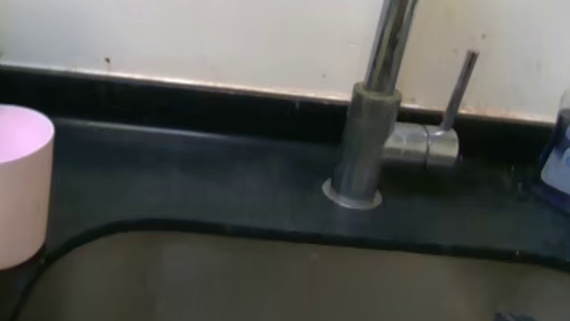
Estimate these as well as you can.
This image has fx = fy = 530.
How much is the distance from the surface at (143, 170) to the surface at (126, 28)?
About 5.4in apart.
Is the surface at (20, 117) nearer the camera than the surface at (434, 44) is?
yes
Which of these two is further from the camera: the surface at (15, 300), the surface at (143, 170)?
The surface at (143, 170) lies farther out.
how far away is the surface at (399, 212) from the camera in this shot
17.2in or so.
